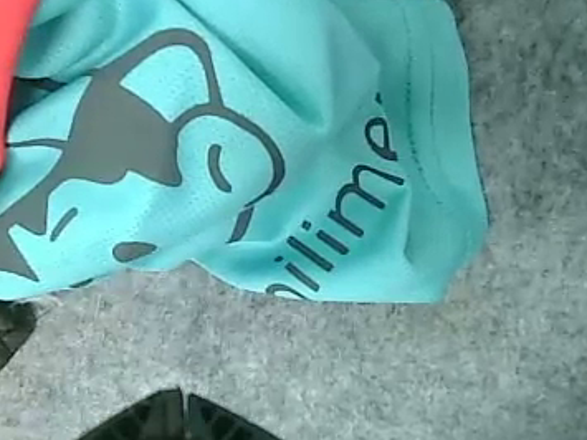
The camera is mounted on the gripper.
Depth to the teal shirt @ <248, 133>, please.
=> about 6.3 inches
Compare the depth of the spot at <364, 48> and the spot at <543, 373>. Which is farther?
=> the spot at <543, 373>
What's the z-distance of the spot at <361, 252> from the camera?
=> about 7.5 inches
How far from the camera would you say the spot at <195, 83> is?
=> about 6.2 inches
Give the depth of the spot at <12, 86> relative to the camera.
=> about 6.0 inches
